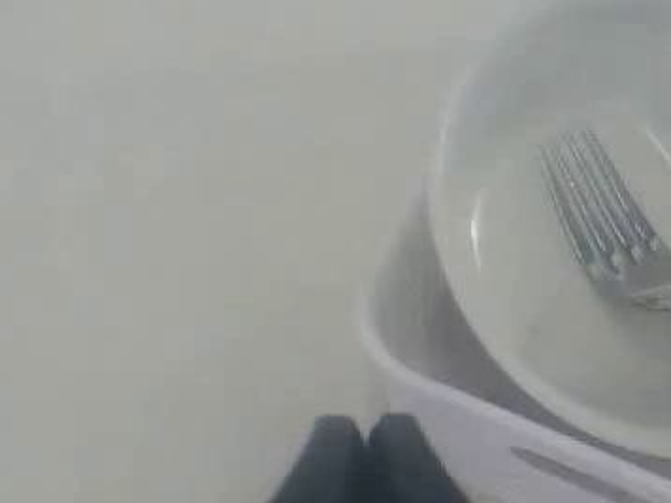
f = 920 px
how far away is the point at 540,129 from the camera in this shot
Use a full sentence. The camera is separated from the point at 540,129 by 287 millimeters.
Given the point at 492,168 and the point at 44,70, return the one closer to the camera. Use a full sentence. Between the point at 492,168 and the point at 44,70, the one more in the foreground is the point at 492,168.
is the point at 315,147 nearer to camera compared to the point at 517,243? No
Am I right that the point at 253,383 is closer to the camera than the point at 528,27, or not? No
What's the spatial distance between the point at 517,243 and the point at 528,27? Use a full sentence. A string stretched from the point at 517,243 to the point at 528,27 would measure 63 millimeters.
